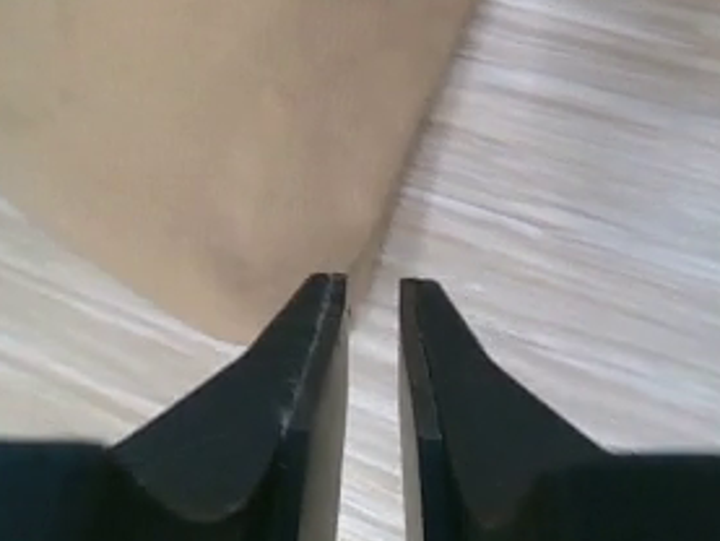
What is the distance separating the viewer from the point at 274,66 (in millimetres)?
241

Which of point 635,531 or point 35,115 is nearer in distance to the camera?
point 635,531

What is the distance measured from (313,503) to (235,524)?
0.140 feet

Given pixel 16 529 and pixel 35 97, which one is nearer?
pixel 16 529

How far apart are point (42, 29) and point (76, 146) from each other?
0.033m

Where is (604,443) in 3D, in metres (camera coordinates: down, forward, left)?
(0.040, 0.242, -0.057)

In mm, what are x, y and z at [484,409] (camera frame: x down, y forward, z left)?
(12, 93, -11)

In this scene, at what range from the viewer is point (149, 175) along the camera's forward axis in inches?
10.75

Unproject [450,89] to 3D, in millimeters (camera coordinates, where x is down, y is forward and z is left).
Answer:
(-40, 222, -20)

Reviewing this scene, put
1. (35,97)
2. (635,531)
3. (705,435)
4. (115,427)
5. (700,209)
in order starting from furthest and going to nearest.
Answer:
(115,427)
(35,97)
(705,435)
(700,209)
(635,531)

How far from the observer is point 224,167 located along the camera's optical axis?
260 mm

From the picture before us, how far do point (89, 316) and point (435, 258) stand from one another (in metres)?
0.120

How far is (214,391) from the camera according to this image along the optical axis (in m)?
0.098

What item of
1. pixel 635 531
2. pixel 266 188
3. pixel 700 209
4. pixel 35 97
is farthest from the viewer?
pixel 35 97

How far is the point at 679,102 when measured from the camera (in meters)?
0.200

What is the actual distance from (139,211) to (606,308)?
0.425 ft

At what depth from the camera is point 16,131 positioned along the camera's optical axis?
11.33 inches

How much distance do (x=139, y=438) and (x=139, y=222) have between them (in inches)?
8.00

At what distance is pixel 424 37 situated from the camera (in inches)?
8.64

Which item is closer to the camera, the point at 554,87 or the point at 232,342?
the point at 554,87

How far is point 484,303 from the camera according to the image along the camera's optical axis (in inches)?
9.52

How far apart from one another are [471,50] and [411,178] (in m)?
0.035

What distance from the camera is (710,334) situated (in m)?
0.218
